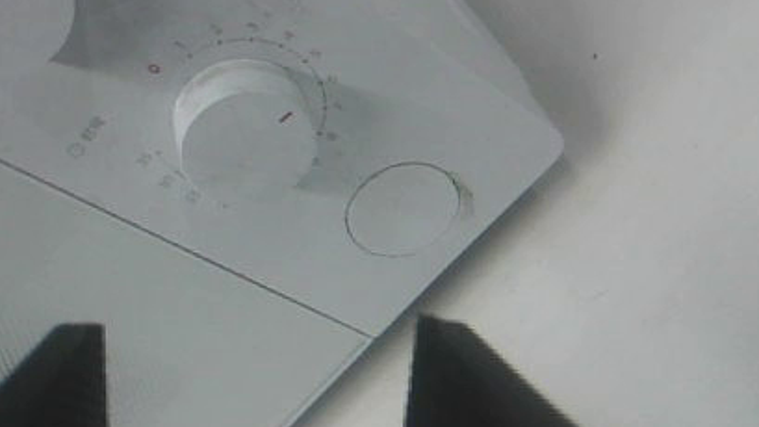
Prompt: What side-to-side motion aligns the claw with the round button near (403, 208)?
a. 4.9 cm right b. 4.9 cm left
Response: a

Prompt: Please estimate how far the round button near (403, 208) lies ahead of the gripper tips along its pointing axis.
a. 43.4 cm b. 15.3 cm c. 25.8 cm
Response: b

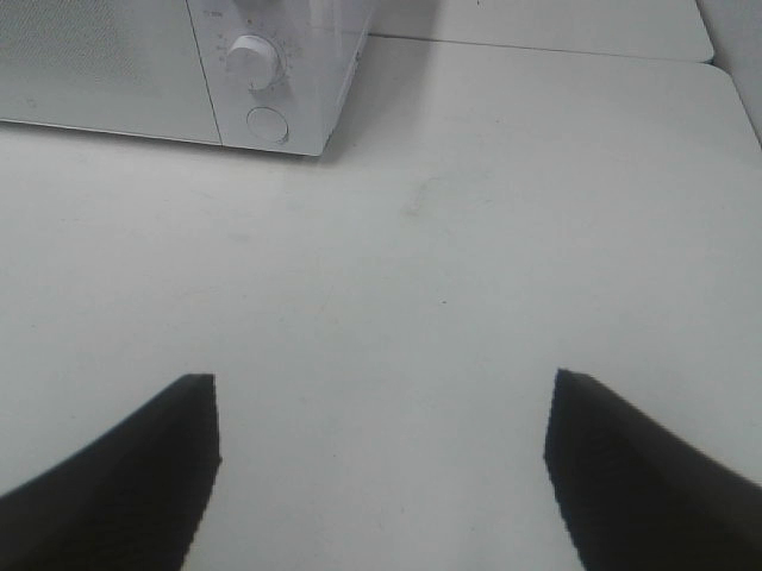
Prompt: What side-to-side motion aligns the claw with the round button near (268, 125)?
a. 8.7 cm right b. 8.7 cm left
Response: b

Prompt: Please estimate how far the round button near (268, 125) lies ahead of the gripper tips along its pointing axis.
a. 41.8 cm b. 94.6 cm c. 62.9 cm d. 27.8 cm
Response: a

